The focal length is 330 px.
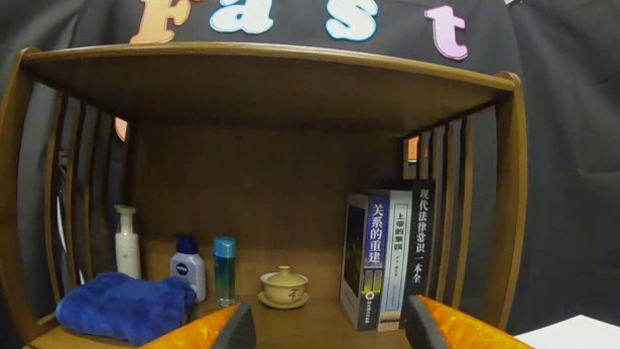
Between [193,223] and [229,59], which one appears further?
[193,223]

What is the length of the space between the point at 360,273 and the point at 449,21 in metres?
1.185

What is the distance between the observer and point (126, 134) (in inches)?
22.77

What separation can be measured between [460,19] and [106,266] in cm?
148.2

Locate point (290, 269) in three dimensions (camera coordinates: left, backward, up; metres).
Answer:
(0.039, -0.618, -0.212)

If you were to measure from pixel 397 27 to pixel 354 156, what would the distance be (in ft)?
2.518

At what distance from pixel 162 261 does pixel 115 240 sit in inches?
4.81

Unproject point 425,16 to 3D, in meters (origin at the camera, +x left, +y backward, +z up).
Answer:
(-0.443, -1.099, 0.712)

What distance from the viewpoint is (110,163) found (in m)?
0.520

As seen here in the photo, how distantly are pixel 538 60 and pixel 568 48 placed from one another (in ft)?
0.514

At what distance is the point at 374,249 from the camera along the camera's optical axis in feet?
1.496

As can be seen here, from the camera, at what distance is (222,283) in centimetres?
54.1

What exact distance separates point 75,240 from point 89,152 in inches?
6.19

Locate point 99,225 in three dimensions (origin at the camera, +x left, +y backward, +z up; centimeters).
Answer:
(36.2, -47.6, -9.9)

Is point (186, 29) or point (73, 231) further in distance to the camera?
point (186, 29)

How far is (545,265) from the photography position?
36.66 inches

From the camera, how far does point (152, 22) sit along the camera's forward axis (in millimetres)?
1011

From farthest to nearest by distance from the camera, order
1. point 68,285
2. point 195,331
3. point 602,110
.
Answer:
1. point 602,110
2. point 68,285
3. point 195,331

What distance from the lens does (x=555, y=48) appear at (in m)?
1.010

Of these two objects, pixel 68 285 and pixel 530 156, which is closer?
pixel 68 285

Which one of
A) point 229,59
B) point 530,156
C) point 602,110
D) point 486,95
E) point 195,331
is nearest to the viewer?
point 195,331

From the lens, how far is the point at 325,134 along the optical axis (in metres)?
0.636

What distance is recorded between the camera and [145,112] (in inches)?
20.30
